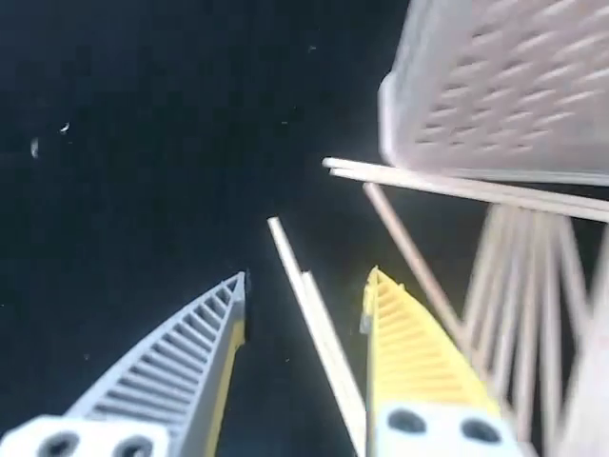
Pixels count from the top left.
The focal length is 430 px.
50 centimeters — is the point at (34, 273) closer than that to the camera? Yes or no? Yes
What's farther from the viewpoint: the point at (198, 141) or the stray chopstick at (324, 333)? The more distant is the point at (198, 141).
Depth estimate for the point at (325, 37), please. Approximately 27.5 centimeters.
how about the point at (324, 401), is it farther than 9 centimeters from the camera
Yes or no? Yes
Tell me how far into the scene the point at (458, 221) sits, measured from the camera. Depth: 22.7 centimeters.
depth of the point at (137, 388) The point at (137, 388) sits about 8.6 centimeters away.
